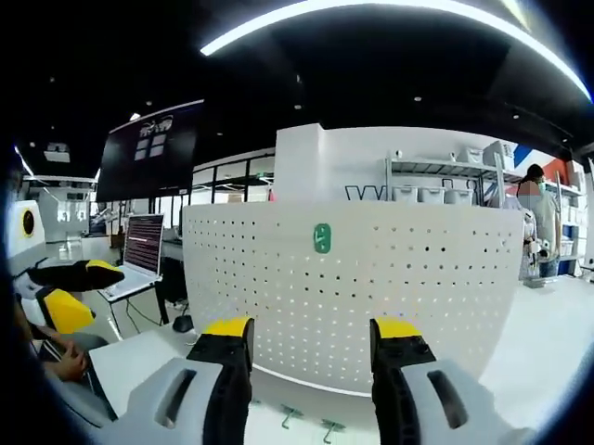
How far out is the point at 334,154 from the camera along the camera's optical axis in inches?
112.41

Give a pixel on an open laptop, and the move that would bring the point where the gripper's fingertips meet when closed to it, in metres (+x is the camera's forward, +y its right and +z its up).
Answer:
[141,264], offset (0.444, -0.682, -0.092)

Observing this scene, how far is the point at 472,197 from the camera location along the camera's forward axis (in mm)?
2121

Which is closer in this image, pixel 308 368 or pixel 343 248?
pixel 343 248

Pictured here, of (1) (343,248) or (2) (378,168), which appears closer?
(1) (343,248)

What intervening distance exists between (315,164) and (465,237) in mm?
2667

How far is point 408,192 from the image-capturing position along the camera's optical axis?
1.911 m

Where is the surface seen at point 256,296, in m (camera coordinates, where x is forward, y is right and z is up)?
(0.344, -0.096, -0.127)

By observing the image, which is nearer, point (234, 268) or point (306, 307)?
point (306, 307)

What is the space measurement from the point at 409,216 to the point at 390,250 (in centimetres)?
5.5

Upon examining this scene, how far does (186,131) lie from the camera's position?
51.3cm

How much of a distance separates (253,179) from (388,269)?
4114mm

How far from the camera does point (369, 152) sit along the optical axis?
2.648m

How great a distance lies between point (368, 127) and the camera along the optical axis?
264.1 centimetres

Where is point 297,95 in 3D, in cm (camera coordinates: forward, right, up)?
(227.5, -14.3, 183.3)

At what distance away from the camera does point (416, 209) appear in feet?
0.791

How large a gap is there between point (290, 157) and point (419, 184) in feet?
6.466

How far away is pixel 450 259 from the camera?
224mm
